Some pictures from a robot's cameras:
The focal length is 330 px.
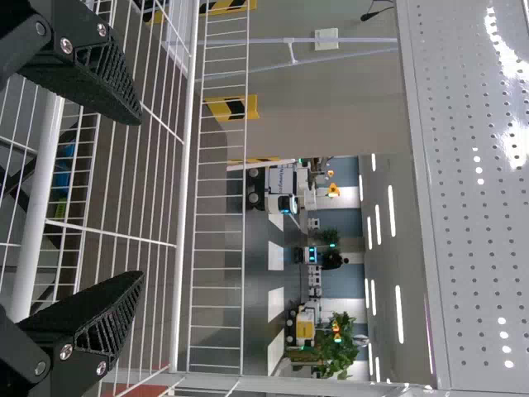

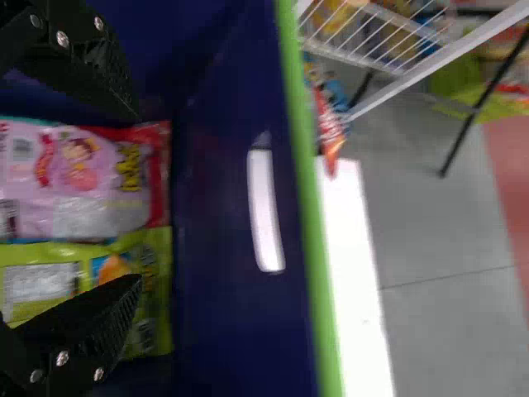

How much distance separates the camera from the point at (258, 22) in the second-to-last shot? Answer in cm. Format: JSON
{"value_cm": 177.7}
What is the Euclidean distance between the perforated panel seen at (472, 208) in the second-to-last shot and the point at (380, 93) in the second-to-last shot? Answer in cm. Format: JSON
{"value_cm": 125.1}
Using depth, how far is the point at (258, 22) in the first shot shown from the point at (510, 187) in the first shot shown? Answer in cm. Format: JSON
{"value_cm": 168.8}
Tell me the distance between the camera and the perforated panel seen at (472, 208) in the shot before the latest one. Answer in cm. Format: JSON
{"value_cm": 43.0}
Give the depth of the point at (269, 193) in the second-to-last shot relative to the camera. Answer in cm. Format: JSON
{"value_cm": 459.6}
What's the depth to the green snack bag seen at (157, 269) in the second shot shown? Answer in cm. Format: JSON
{"value_cm": 40.5}
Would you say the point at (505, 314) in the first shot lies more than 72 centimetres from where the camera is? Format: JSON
{"value": false}
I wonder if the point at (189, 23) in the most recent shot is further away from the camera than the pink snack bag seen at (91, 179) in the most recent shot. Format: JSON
{"value": false}
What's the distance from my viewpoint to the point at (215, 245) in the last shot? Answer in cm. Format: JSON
{"value_cm": 32.9}
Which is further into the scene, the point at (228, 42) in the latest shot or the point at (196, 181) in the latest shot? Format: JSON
{"value": "point at (196, 181) in the latest shot"}
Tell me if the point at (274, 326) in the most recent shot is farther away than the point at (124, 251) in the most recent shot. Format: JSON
{"value": false}
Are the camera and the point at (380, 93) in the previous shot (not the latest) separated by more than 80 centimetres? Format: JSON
{"value": true}
